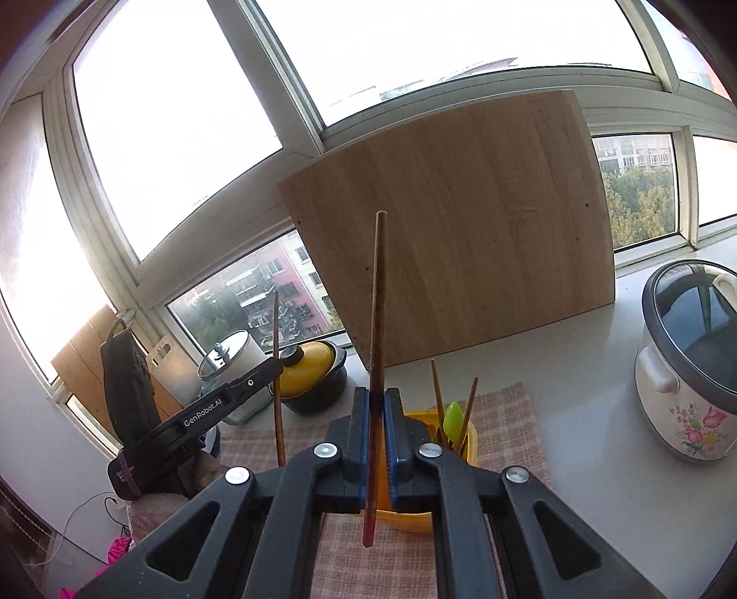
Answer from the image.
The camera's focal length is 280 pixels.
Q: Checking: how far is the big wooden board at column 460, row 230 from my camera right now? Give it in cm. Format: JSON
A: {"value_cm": 42.3}
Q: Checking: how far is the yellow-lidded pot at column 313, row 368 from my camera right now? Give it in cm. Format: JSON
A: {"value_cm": 52.0}
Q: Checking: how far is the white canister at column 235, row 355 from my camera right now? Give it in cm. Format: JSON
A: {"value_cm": 57.0}
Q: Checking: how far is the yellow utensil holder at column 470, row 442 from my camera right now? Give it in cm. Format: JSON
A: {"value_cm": 22.4}
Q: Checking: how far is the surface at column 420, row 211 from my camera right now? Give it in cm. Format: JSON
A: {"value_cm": 42.1}
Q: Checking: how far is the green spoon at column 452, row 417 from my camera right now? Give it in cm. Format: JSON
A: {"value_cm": 24.9}
